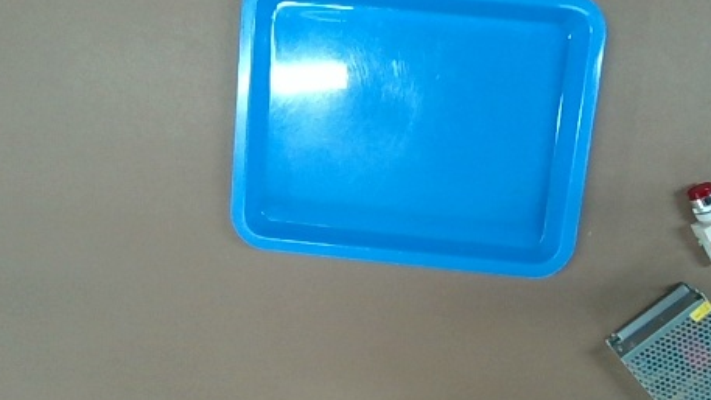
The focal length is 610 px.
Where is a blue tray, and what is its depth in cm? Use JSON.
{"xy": [416, 112], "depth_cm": 59.0}
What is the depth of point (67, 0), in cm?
59.1
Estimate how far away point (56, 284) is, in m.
0.64
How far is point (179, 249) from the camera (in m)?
0.63
